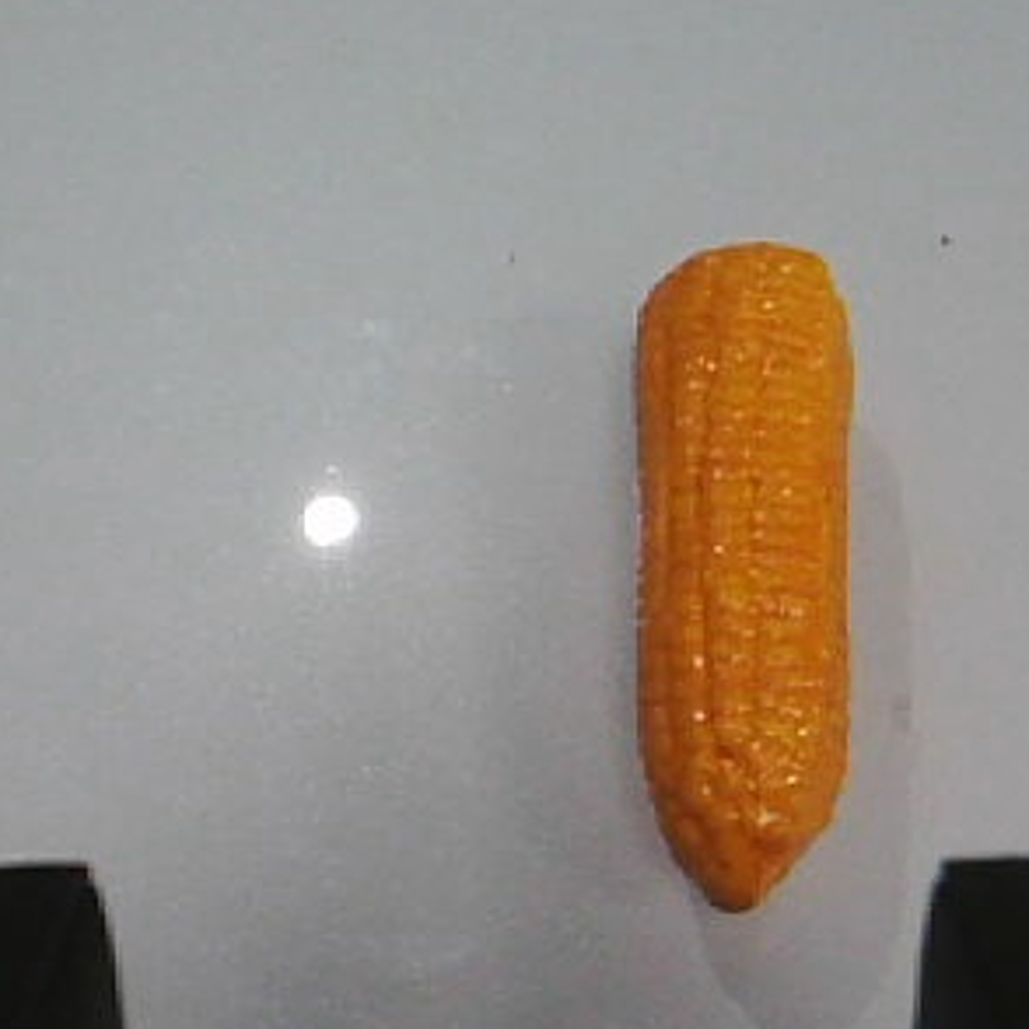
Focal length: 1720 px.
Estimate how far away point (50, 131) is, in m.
0.447
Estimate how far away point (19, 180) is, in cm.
44.0
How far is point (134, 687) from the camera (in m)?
0.361
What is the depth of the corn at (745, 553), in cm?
34.0
